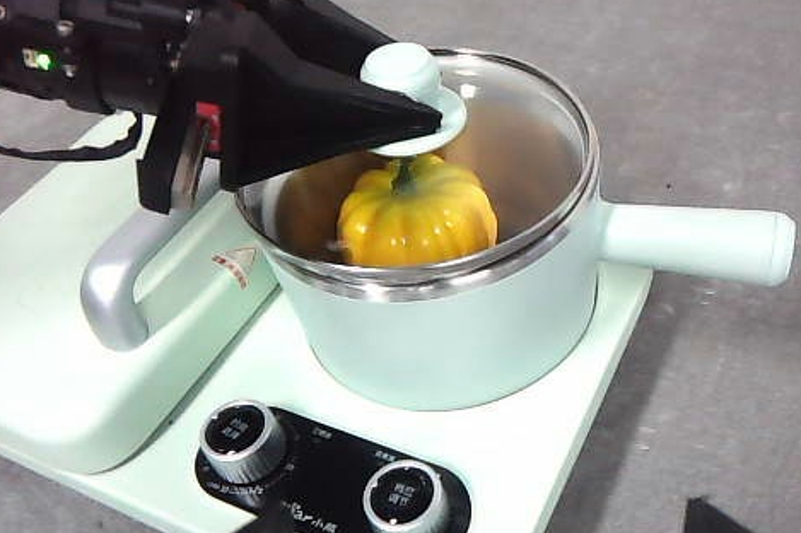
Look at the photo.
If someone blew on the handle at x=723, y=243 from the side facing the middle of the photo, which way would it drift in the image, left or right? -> Right.
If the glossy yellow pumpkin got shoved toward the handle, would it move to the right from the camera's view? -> Yes.
